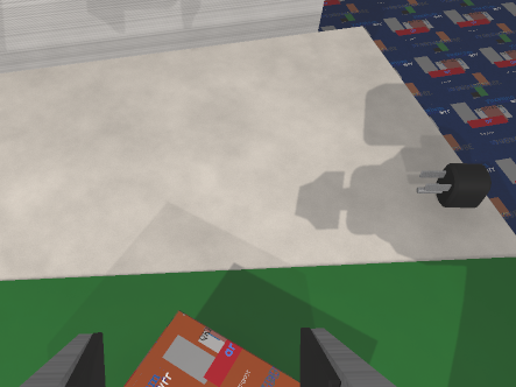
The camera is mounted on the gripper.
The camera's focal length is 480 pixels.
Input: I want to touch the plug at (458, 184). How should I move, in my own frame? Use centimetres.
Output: right by 18.4, up by 1.7, forward by 23.5
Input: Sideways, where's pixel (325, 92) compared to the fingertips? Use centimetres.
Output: right by 11.8
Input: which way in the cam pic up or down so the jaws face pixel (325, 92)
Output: up
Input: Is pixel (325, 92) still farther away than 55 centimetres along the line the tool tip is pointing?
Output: no
